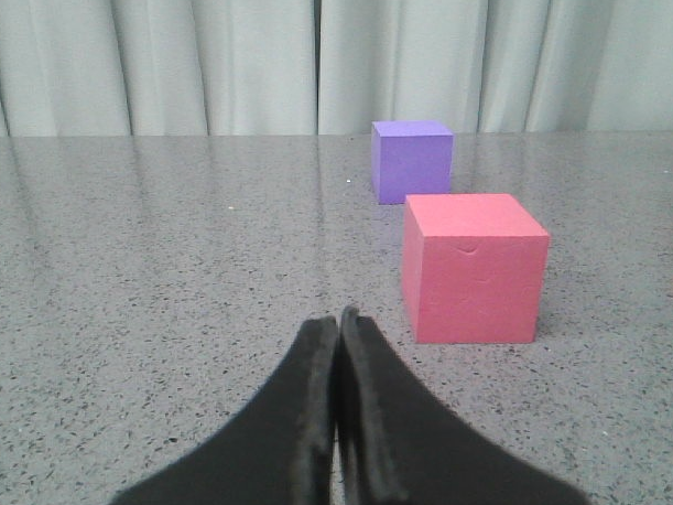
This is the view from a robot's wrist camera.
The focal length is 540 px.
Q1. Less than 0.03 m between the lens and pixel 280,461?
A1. no

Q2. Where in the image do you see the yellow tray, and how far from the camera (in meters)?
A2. no yellow tray in view

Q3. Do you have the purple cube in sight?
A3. yes

